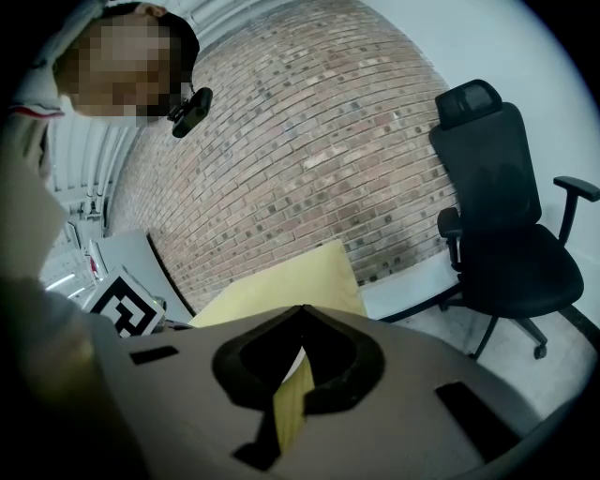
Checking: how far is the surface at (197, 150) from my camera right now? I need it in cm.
about 71.4cm

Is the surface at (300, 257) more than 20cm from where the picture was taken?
yep

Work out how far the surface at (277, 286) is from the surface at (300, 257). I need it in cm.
about 18.3cm

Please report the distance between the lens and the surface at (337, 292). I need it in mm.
about 247mm

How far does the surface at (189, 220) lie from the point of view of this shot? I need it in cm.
about 87.3cm

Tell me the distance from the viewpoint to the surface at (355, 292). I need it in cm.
about 22.4cm

